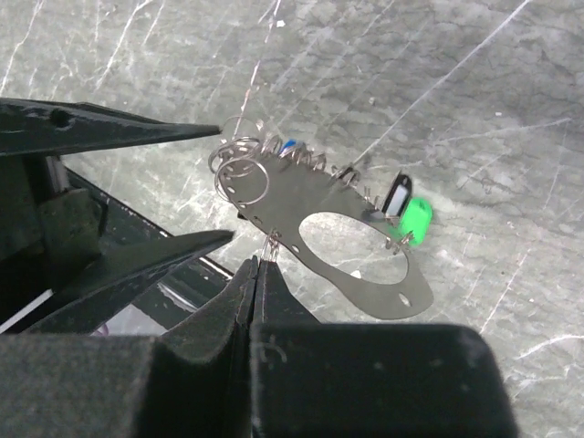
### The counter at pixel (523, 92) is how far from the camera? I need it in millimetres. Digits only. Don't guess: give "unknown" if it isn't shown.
301

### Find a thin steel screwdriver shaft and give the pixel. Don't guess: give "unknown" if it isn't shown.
unknown

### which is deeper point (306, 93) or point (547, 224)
point (306, 93)

